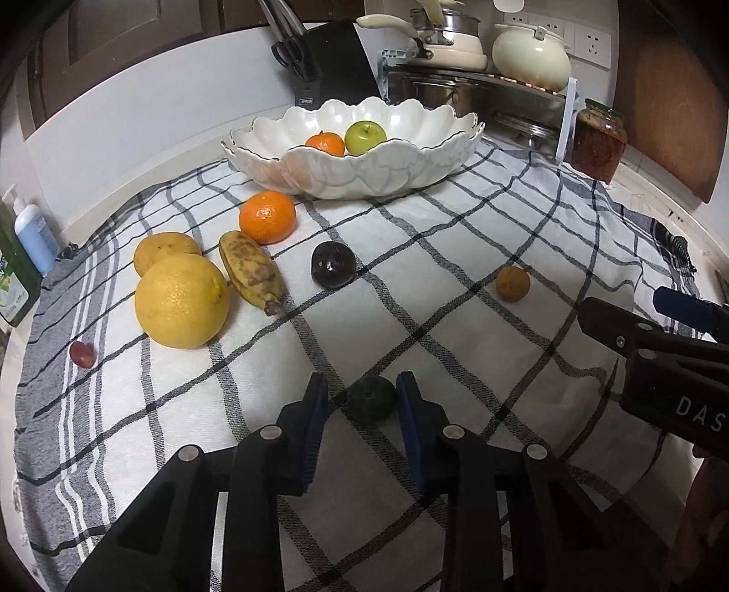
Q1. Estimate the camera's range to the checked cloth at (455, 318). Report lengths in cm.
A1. It's roughly 15.6 centimeters from the lens.

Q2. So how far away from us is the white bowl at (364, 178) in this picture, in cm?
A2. 20.0 centimeters.

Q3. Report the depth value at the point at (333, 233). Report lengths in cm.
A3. That's 21.5 centimeters.

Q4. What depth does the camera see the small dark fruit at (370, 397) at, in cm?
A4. 11.7 centimeters.

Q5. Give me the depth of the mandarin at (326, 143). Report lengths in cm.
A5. The mandarin at (326, 143) sits about 27.3 centimeters away.

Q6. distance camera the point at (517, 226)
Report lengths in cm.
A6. Estimated at 21.8 centimeters.

